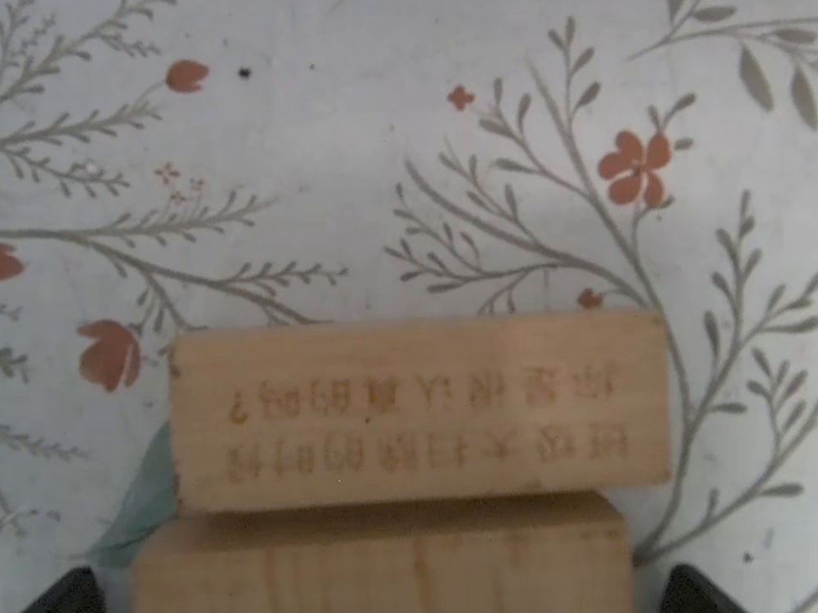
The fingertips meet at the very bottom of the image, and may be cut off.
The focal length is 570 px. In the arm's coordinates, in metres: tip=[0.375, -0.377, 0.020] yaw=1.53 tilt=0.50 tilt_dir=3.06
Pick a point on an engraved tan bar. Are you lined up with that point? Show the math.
Engraved tan bar: pixel (505, 405)
Going straight down, the gripper lands at: (375, 605)
Gap right in the image: about 0.020 m
Gap up in the image: about 0.033 m
Image right, in the arm's axes = (cos(yaw), sin(yaw)) = (cos(1.53), sin(1.53)) = (0.041, 0.999)
Image up, in the arm's axes = (-sin(yaw), cos(yaw)) = (-0.999, 0.041)
Move = gap right * image right + gap up * image up = 0.020 * (0.041, 0.999) + 0.033 * (-0.999, 0.041) = (-0.032, 0.021) m
Target = tip + move = (0.375, -0.377) + (-0.032, 0.021) = (0.343, -0.356) m
Length of the move = sqrt((-0.032)^2 + 0.021^2) = 0.038 m
Lined up (within 0.02 m)? 0.038 >= 0.02, so no
